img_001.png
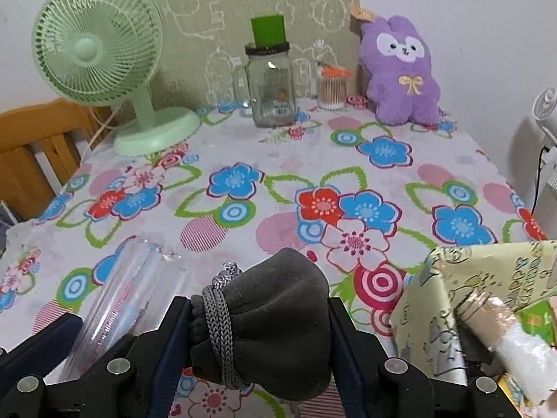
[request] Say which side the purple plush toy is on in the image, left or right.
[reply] right
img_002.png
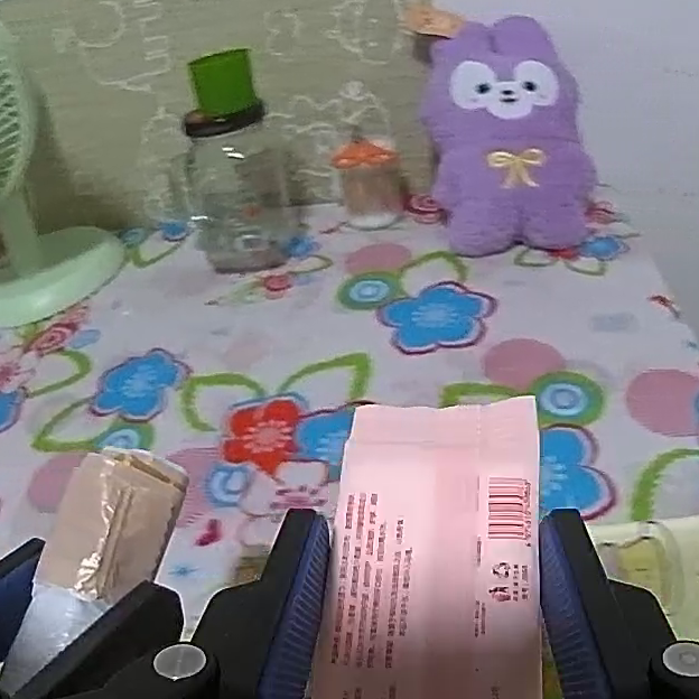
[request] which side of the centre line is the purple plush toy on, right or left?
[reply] right
